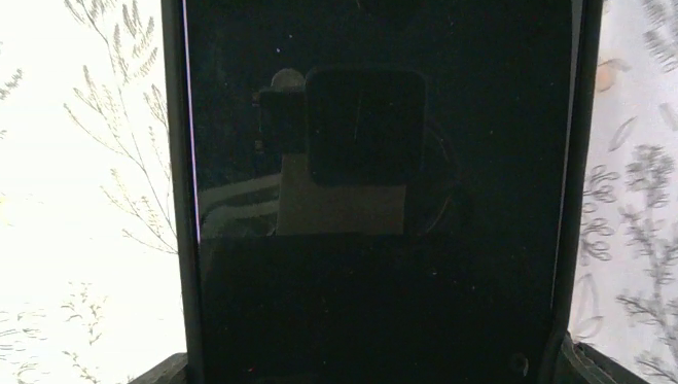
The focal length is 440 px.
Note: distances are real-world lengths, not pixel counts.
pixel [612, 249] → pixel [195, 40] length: 15.2 centimetres
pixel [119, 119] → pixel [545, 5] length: 13.0 centimetres
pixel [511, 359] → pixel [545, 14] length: 6.5 centimetres
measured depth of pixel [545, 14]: 7.8 centimetres
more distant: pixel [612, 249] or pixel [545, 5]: Pixel [612, 249]
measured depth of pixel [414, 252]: 8.0 centimetres
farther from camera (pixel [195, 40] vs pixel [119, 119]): Pixel [119, 119]
